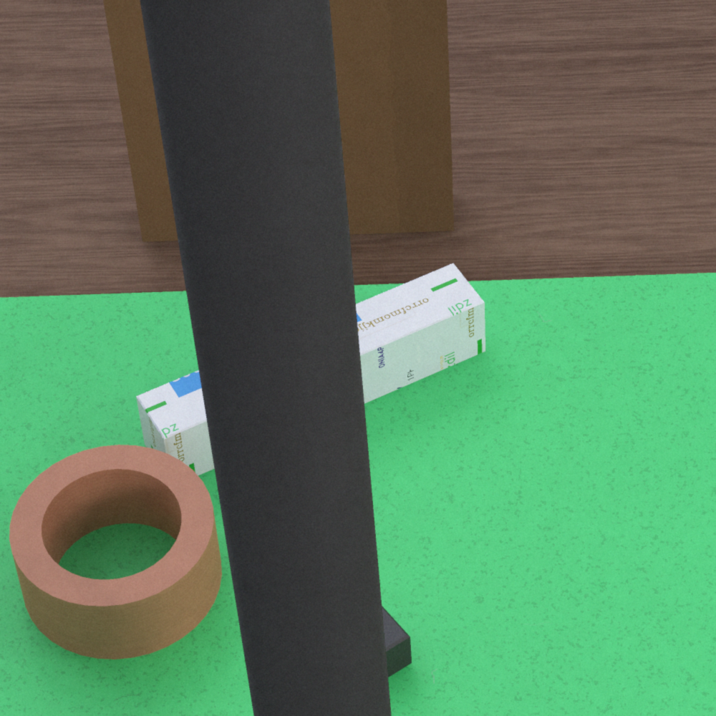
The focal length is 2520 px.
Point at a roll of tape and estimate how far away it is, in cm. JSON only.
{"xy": [96, 504], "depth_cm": 140.3}
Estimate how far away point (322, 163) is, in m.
0.770
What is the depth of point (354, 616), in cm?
93.6
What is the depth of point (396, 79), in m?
2.678
